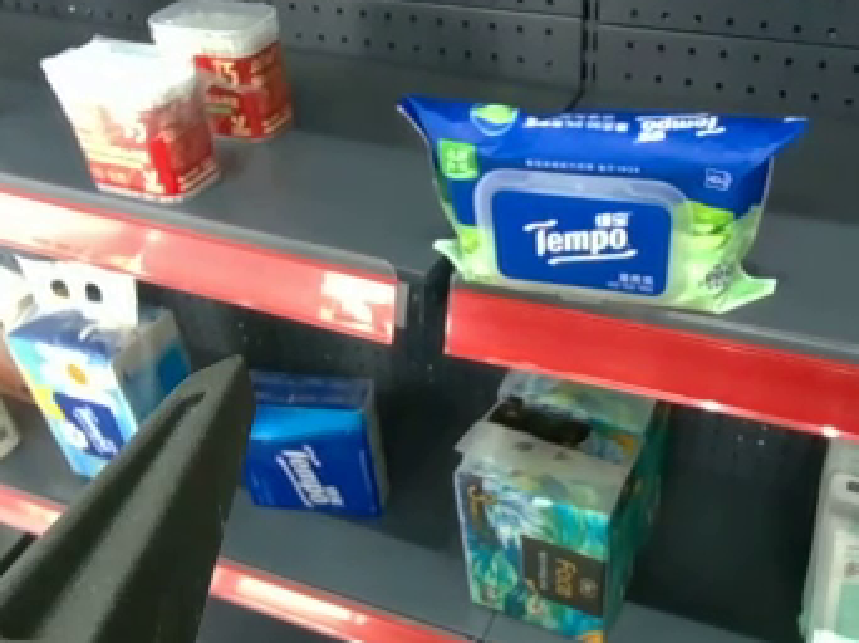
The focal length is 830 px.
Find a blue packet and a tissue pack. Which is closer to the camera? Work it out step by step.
Blue packet: at (599, 199), depth: about 41.7 cm
Tissue pack: at (315, 455), depth: about 77.9 cm
Compare the depths: 41.7 < 77.9
Answer: blue packet
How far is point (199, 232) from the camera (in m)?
0.520
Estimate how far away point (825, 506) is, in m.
0.721
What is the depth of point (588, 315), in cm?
45.8
